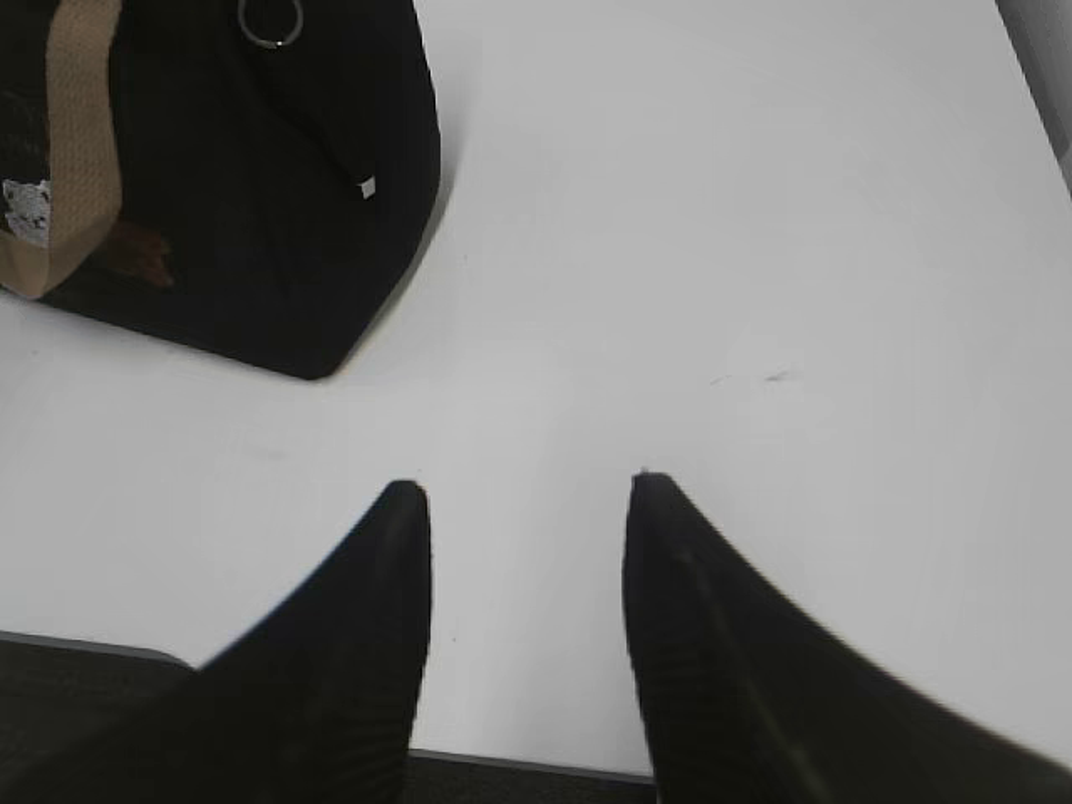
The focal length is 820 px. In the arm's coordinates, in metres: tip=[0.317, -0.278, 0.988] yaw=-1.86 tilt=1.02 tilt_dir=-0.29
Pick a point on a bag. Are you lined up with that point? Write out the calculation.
Bag: at (253, 183)
Where the gripper would land, going straight down: (526, 775)
Gap right in the picture ≈ -0.103 m
Gap up in the picture ≈ 0.192 m
Picture right, in the arm's axes = (cos(yaw), sin(yaw)) = (cos(-1.86), sin(-1.86)) = (-0.285, -0.958)
Picture up, in the arm's axes = (-sin(yaw), cos(yaw)) = (0.958, -0.285)
Move = gap right × picture right + gap up × picture up = -0.103 × (-0.285, -0.958) + 0.192 × (0.958, -0.285) = (0.213, 0.044) m
New position = tip + move = (0.317, -0.278) + (0.213, 0.044) = (0.530, -0.234) m
Distance to move = √(0.213² + 0.044²) = 0.217 m
Lined up (within 0.02 m)? 0.217 ≥ 0.02, so no
